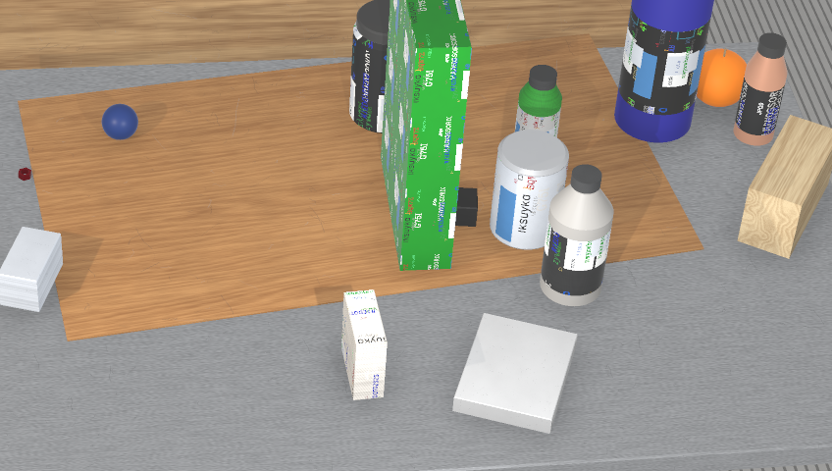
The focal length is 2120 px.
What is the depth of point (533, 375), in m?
2.08
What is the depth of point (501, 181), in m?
2.19
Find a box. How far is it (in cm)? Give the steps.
Pixel: (363, 344)
Edge pixels: (359, 292), (369, 397)
Apparent size = √((369 − 359)² + (397 − 292)²) = 105 px
Real size ≈ 10.3 cm
Depth = focal length × real size ÷ apparent size = 2120 × 10.3 ÷ 105 = 208.0 cm
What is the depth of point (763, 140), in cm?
239.1
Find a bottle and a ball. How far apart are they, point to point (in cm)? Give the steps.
Bottle: at (761, 91), depth ≈ 234.3 cm
Ball: at (120, 122), depth ≈ 230.6 cm
Gap across the image ≈ 70.5 cm
Depth gap = 234.3 − 230.6 = 3.7 cm
Straight-line distance = √(gap across the image² + depth gap²) = √(70.5² + 3.7²) = 70.6 cm
